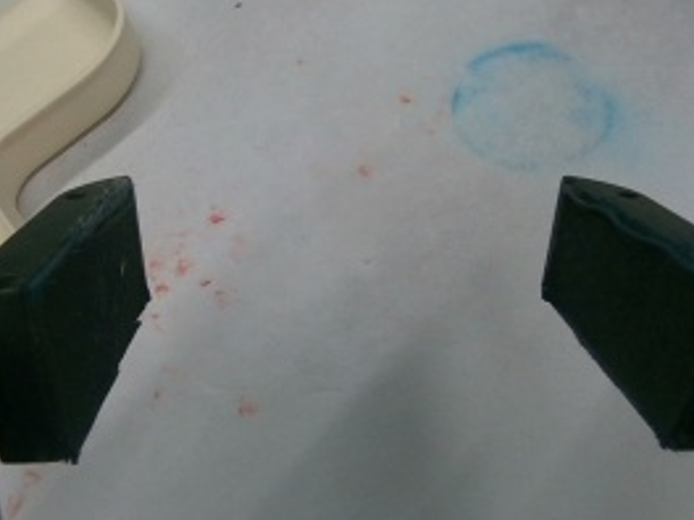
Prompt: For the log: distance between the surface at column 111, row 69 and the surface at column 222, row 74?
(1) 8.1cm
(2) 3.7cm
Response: 2

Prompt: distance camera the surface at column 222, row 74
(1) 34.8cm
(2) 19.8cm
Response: 2

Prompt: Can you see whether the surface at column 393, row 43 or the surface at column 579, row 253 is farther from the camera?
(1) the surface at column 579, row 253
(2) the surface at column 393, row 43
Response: 2

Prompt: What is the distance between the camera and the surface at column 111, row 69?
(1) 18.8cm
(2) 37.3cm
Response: 1

